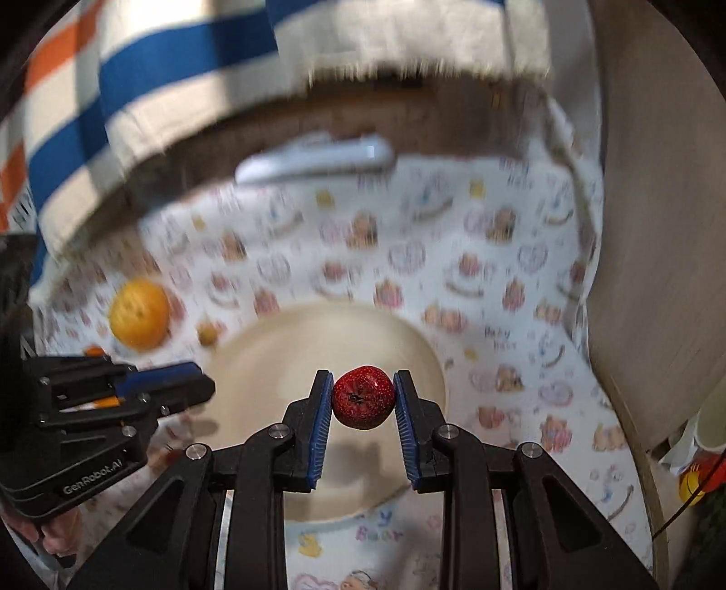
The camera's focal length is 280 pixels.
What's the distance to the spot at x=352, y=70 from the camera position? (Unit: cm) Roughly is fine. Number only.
11

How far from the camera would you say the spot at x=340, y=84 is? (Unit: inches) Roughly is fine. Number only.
11

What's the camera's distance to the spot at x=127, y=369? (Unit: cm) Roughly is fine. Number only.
13

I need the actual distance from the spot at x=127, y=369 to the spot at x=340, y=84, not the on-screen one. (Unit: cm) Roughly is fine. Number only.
38

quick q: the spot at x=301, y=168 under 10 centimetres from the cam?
Nope.

